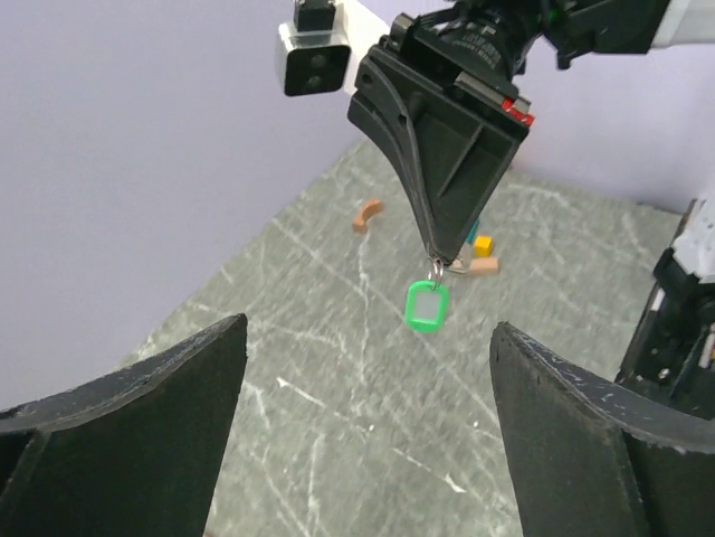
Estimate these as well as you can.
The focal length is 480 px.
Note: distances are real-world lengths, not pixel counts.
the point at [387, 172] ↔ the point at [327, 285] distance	325 millimetres
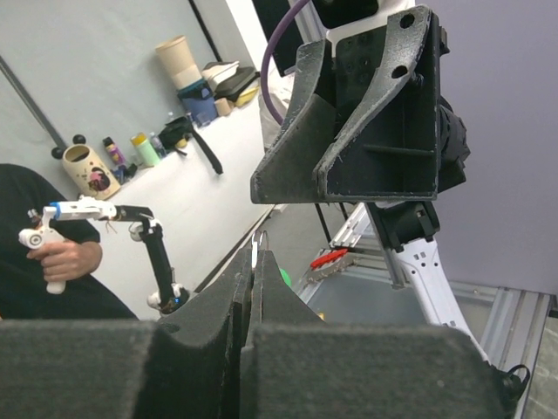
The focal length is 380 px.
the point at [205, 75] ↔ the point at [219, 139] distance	549 millimetres
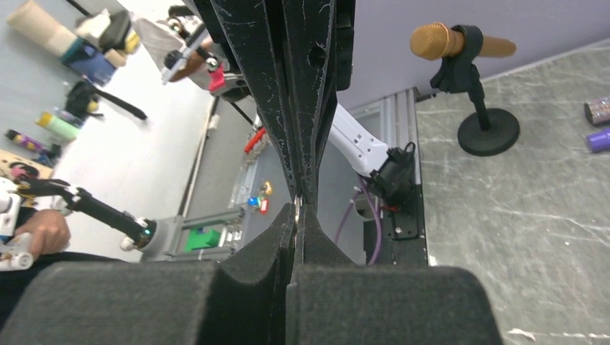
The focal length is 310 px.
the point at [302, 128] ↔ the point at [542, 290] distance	503 millimetres
